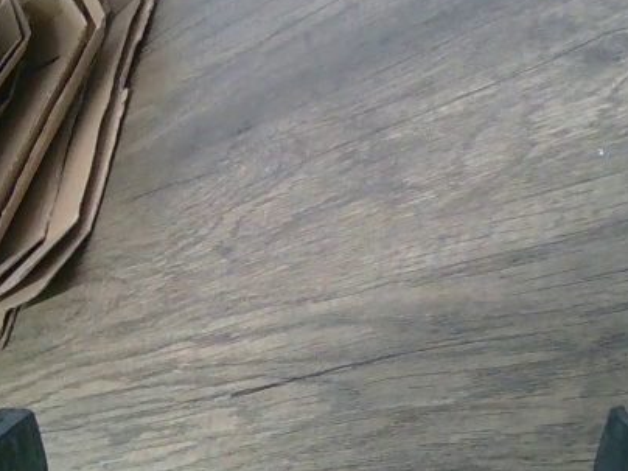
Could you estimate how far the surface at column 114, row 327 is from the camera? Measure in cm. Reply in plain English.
Roughly 32.0 centimeters.
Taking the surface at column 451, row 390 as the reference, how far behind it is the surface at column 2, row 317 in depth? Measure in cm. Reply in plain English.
Something like 18.3 centimeters.
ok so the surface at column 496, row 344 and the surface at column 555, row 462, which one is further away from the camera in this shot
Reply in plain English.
The more distant is the surface at column 496, row 344.
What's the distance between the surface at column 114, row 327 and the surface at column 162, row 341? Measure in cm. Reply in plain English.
Around 4.3 centimeters, point to point.
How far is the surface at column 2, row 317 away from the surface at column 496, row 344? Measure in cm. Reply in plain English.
roughly 31.5 centimeters
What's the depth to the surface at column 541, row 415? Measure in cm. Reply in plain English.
17.7 centimeters.
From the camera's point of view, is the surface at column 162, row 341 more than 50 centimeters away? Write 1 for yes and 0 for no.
0
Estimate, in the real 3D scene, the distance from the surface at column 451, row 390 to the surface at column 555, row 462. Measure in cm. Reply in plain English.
My estimate is 3.8 centimeters.
